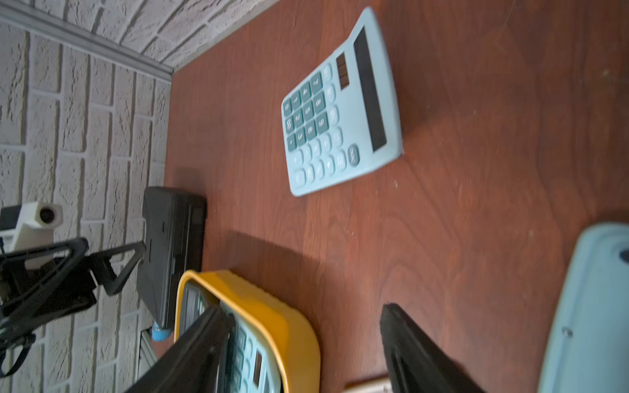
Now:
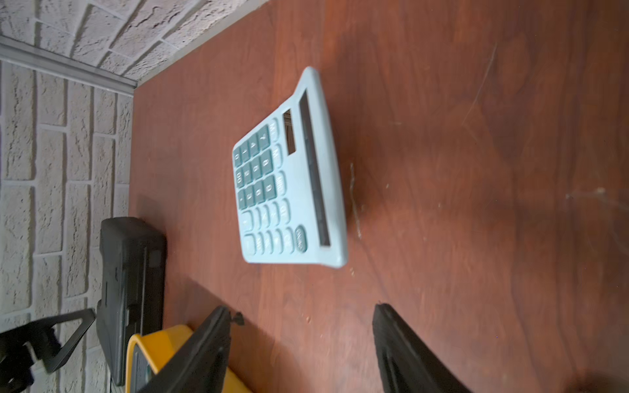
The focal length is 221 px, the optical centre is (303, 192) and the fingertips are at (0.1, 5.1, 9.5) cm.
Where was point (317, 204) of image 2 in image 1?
[371, 119]
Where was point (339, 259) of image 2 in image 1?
[395, 150]
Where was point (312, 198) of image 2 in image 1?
[366, 116]
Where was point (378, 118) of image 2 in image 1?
[420, 54]
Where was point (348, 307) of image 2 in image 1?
[391, 214]
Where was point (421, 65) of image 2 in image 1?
[458, 5]
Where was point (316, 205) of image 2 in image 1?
[370, 120]
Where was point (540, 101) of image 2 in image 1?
[558, 14]
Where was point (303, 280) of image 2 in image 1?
[348, 201]
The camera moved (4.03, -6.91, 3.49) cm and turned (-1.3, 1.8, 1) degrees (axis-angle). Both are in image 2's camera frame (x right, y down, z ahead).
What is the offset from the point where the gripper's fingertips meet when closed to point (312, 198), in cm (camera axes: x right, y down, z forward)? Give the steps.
In image 1: (366, 116)
Lens distortion: small
Without the rotation = (366, 116) rotated by (1.3, -1.8, -1) degrees = (358, 110)
Parallax in y = 110 − 198 = -88 px
Pixels from centre = 110 − 192 = -82 px
Depth = (focal length × move down − pixels from centre × move ahead) ÷ parallax = (221 × (-6.91) − (-82) × 3.49) ÷ (-88) = (-1527.11 − (-286.18)) ÷ (-88) = -1240.93 ÷ (-88) = 14.1 cm
Right of the camera = (x − centre x) × depth ÷ focal length = (312 − 303) × 14.1 ÷ 221 = 0.6 cm
Down from the camera = (y − centre y) × depth ÷ focal length = (198 − 192) × 14.1 ÷ 221 = 0.4 cm
Offset = (right, down, depth) − fingertips = (0.6, 0.4, 14.1) − (0.1, 5.1, 9.5) = (0.5, -4.7, 4.6) cm
Would the fingertips close on that exact spot? no
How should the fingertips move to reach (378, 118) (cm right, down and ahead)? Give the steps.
In image 1: (420, 54)
Lens distortion: small, but non-square pixels can throw off triangulation
Depth ≈ 15.7 cm
Right of the camera ≈ 5.3 cm
Down from the camera ≈ -4.9 cm
Offset = (right, down, depth) − fingertips = (5.3, -4.9, 15.7) − (0.1, 5.1, 9.5) = (5.2, -10.0, 6.2) cm
Would the fingertips close on that exact spot? no
